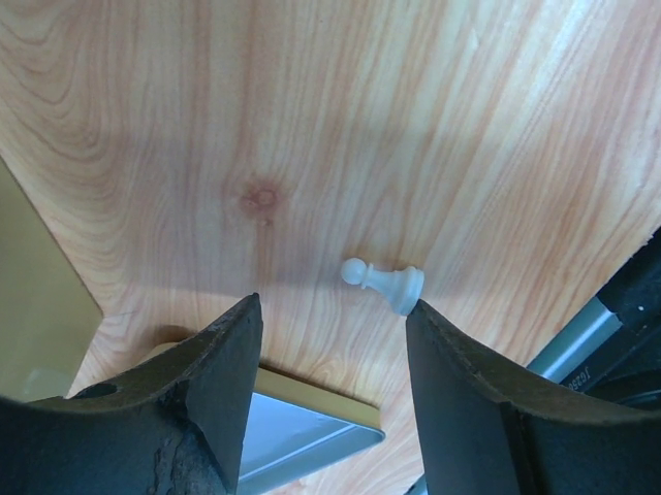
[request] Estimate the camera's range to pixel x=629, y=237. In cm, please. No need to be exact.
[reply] 13 centimeters
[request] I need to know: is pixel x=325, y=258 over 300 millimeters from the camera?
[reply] no
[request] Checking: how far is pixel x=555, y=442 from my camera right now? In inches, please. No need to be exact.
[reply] 2 inches
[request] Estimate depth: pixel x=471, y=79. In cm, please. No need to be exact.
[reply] 10 centimeters
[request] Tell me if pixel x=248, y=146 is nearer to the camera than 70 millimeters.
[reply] no
